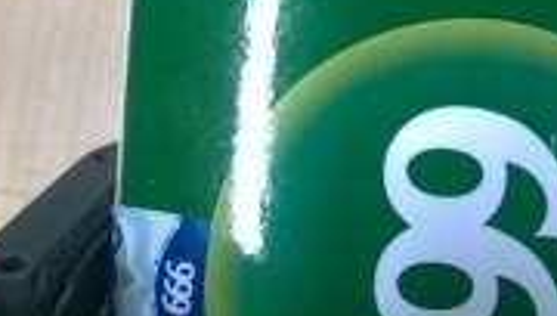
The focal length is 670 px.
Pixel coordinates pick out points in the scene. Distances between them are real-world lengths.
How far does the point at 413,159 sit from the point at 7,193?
0.692 feet

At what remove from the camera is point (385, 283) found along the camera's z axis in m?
0.073

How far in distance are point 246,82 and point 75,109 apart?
18.5 cm

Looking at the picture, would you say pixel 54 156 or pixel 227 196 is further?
pixel 54 156

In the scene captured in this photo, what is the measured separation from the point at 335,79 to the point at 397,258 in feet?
0.068

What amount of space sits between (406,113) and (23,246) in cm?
4.2

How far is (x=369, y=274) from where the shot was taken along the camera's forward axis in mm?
74

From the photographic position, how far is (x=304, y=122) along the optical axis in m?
0.074

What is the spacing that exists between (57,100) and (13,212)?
4.2 centimetres

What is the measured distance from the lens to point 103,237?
0.259 ft

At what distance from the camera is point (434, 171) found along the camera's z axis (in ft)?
0.236

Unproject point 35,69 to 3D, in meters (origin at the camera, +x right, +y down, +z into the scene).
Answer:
(-0.085, -0.032, 0.250)

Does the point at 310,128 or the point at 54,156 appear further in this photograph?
the point at 54,156

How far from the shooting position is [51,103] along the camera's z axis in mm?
249

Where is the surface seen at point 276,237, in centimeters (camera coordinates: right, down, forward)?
(0.0, 0.9, 7.5)

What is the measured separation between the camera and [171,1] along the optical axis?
0.076m

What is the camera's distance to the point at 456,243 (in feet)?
0.236

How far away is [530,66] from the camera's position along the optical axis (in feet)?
0.229

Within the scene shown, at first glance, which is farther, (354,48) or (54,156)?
(54,156)

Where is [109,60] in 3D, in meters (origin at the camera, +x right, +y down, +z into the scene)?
(-0.058, -0.035, 0.245)
